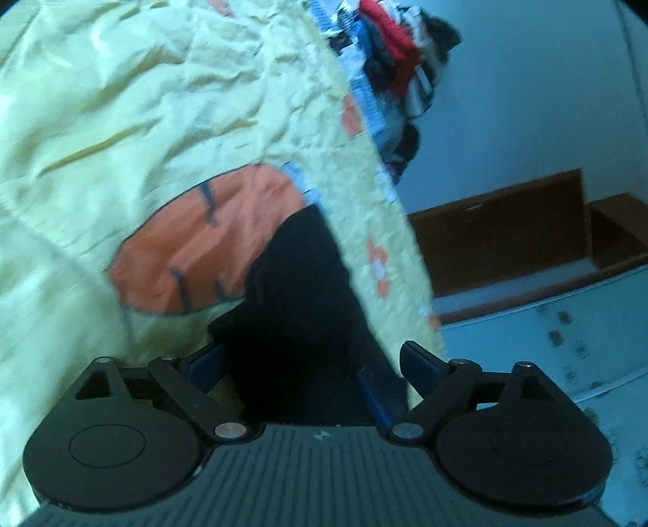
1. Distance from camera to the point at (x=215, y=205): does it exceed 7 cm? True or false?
true
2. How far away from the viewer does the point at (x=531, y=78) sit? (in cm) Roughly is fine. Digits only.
162
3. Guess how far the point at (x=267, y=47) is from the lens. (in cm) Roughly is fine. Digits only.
28
